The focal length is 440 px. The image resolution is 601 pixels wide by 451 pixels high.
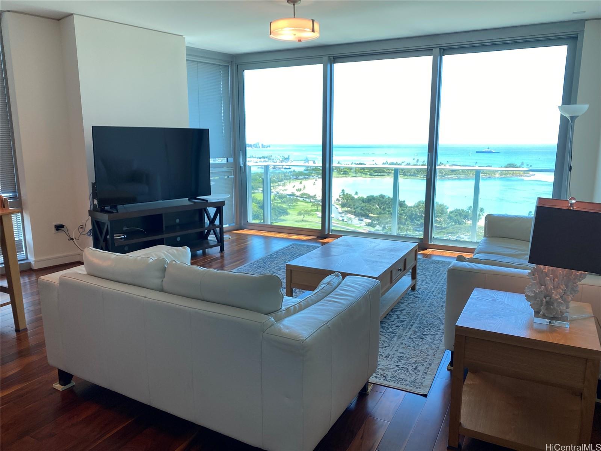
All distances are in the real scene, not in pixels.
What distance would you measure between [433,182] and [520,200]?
99cm

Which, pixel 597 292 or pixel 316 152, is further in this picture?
pixel 316 152

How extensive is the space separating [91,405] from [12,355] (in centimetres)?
93

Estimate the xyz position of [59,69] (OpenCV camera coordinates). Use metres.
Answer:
(-2.48, -1.61, 4.50)

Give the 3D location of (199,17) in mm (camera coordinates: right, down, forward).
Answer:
(-990, -2045, 4289)

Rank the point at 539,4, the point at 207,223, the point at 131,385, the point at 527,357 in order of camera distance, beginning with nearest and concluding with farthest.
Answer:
the point at 527,357
the point at 131,385
the point at 539,4
the point at 207,223

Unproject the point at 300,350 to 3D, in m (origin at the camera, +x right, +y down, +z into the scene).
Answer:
(0.00, 0.45, 1.57)

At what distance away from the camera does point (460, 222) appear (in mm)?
5367

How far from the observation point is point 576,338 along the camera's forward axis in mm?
1709

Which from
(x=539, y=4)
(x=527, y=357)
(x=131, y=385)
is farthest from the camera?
(x=539, y=4)

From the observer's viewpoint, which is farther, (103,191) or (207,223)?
(207,223)

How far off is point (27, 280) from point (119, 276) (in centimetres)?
279

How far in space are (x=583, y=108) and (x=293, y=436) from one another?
4.02 meters

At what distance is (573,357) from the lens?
5.43 ft

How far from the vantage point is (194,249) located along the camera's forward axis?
16.6 ft

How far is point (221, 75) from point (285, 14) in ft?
7.50

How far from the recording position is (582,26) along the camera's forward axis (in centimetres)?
438

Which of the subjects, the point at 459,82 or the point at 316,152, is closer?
the point at 459,82

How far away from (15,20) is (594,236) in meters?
4.98

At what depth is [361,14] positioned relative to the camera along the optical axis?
420 centimetres

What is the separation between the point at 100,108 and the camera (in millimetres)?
4535

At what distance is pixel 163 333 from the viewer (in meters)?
1.89

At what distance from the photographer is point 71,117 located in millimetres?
4590
